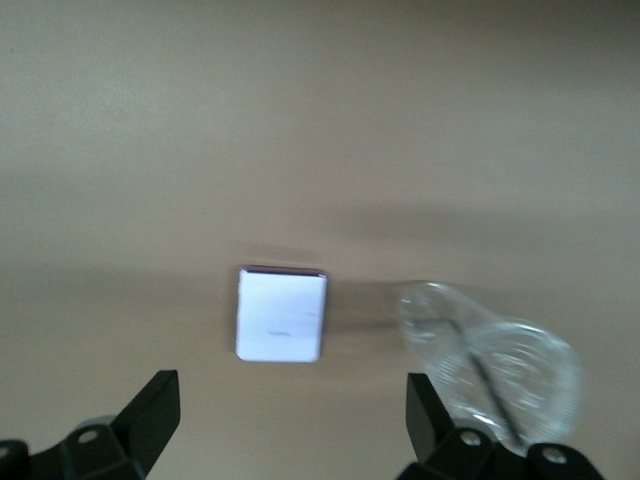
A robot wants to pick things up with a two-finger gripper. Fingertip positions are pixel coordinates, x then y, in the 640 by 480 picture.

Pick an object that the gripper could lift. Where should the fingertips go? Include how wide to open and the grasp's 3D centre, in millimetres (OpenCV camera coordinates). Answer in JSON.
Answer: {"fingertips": [[232, 311], [328, 318]], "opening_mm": 90, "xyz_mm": [-40, 69, 364]}

